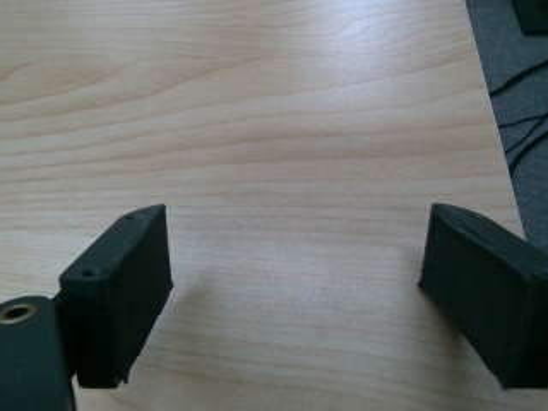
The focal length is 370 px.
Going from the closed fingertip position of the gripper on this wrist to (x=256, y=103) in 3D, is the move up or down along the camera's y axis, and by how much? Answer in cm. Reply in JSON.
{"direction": "up", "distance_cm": 4.6}

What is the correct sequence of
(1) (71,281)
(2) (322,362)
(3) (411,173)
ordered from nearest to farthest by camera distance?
(1) (71,281), (2) (322,362), (3) (411,173)

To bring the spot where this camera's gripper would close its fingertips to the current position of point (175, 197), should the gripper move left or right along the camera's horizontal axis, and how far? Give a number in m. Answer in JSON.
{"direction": "left", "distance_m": 0.040}

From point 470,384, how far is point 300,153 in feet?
0.28

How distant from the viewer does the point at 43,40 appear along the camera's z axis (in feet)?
0.59

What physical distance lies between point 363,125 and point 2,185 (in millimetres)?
136

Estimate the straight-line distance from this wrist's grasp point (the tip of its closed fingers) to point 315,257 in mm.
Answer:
11

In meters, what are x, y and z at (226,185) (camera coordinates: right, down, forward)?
(-0.016, -0.007, 0.128)

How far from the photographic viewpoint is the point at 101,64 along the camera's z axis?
0.546 feet

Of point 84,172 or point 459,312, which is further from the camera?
point 84,172

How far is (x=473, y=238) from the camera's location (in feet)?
0.24

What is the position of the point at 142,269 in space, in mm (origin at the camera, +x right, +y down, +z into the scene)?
(-27, 13, 77)

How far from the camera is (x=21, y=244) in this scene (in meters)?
0.12

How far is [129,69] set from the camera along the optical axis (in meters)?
0.16

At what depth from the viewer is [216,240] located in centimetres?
11.8

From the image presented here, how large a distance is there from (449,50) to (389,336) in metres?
0.12

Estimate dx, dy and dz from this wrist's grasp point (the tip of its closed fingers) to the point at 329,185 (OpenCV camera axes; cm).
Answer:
(1.2, -1.3, 1.2)

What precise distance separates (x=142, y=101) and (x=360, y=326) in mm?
119

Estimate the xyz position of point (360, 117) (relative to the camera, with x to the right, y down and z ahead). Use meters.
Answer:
(0.032, -0.032, 0.137)

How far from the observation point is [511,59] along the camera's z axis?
1.12m

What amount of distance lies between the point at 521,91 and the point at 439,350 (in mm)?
1211

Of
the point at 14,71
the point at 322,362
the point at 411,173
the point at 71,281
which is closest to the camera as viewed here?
the point at 71,281

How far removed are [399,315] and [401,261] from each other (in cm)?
1.6

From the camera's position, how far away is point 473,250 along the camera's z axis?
7.3 cm

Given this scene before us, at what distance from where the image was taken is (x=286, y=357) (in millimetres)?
100

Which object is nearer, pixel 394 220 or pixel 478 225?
pixel 478 225

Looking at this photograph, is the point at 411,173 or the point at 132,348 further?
the point at 411,173
